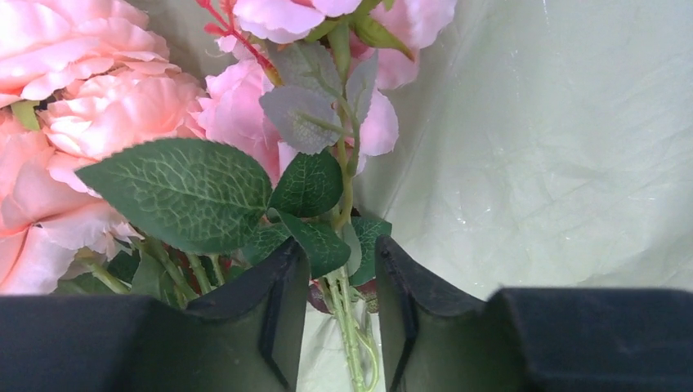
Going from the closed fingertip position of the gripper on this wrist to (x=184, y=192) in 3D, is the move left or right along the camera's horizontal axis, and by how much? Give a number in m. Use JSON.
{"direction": "left", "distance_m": 0.041}

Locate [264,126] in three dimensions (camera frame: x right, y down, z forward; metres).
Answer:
(-0.027, -0.023, 0.115)

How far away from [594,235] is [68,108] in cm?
21.0

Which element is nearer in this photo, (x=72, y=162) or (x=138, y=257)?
(x=72, y=162)

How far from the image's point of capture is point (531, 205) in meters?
0.160

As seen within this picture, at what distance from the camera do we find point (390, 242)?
13.1 centimetres

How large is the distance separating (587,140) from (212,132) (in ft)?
0.489

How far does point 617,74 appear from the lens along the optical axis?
0.136m

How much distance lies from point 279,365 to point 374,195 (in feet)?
0.296

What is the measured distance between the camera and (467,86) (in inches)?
5.69

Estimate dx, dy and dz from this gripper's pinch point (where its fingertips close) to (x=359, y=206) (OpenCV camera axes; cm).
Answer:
(0.8, -1.4, 1.6)

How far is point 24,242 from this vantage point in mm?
104

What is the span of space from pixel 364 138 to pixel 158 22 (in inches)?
3.88

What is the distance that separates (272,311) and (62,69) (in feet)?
0.304

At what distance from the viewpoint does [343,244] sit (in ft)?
0.436

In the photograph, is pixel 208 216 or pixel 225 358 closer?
pixel 225 358

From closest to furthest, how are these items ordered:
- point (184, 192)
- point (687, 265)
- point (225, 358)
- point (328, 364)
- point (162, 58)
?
point (225, 358) < point (184, 192) < point (162, 58) < point (687, 265) < point (328, 364)

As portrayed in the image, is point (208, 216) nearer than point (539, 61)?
Yes

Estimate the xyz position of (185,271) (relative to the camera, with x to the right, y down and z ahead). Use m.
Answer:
(-0.072, 0.033, 0.157)

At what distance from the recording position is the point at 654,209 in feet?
0.490

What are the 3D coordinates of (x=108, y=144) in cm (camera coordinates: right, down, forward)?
(-7.4, -1.7, 10.8)

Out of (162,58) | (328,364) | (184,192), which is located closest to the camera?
(184,192)

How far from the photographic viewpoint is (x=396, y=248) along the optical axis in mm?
121

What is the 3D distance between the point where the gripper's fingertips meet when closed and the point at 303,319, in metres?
0.035

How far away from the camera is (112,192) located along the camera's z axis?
0.087m

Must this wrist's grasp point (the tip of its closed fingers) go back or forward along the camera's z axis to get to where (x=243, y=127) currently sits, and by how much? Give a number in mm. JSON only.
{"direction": "back", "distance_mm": 33}

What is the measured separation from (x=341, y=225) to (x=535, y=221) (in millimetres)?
94
